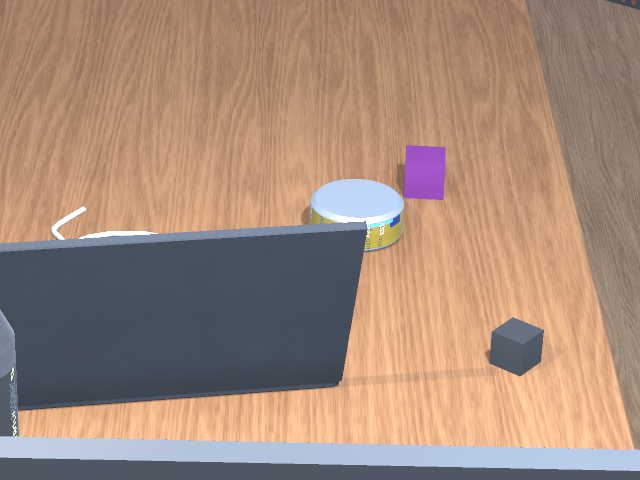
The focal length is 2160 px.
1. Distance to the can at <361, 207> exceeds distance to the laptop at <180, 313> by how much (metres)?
0.3m
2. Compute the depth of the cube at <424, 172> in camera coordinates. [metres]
2.0m
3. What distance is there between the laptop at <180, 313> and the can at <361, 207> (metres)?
0.3m
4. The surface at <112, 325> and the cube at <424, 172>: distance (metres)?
0.5m
